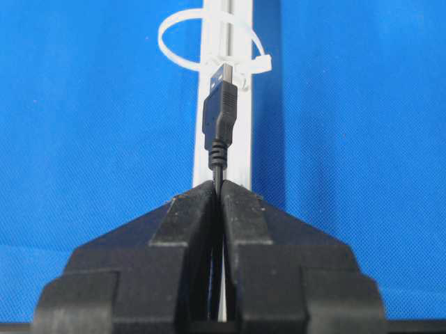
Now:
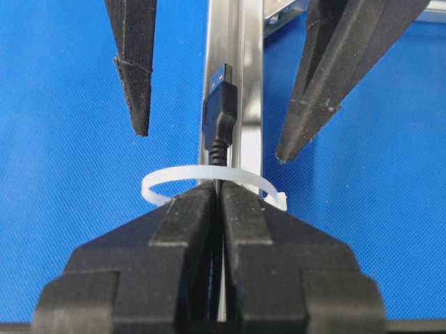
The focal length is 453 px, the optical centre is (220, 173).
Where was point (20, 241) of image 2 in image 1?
[58, 109]
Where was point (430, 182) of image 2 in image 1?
[392, 70]
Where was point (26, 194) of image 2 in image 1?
[61, 76]
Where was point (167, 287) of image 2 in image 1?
on the gripper
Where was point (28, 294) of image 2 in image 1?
[66, 147]
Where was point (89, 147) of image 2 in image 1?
[111, 41]
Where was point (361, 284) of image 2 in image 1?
on the gripper
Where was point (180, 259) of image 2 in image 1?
on the gripper
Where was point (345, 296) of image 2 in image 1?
on the gripper
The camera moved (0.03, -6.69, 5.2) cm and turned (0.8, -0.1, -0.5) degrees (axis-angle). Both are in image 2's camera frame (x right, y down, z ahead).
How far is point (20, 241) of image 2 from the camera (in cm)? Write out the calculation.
Same point in image 1: (58, 109)
Lens distortion: small
Corrected for the turn = (58, 109) rotated by (-0.8, 0.1, 0.5) degrees = (60, 114)
Parallax in y = 114 − 241 = -127 px
Pixels from centre = 114 − 173 = -59 px
Depth = (focal length × move down − pixels from centre × move ahead) ÷ parallax = (453 × (-6.69) − (-59) × 5.2) ÷ (-127) = (-3030.57 − (-306.8)) ÷ (-127) = -2723.77 ÷ (-127) = 21.4 cm
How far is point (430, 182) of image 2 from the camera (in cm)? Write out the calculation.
Same point in image 1: (392, 70)
Lens distortion: small
Corrected for the turn = (392, 70) rotated by (-0.8, 0.1, 0.5) degrees = (393, 78)
Parallax in y = 78 − 182 = -104 px
Pixels from centre = 78 − 173 = -95 px
Depth = (focal length × move down − pixels from centre × move ahead) ÷ parallax = (453 × (-6.69) − (-95) × 5.2) ÷ (-104) = (-3030.57 − (-494)) ÷ (-104) = -2536.57 ÷ (-104) = 24.4 cm
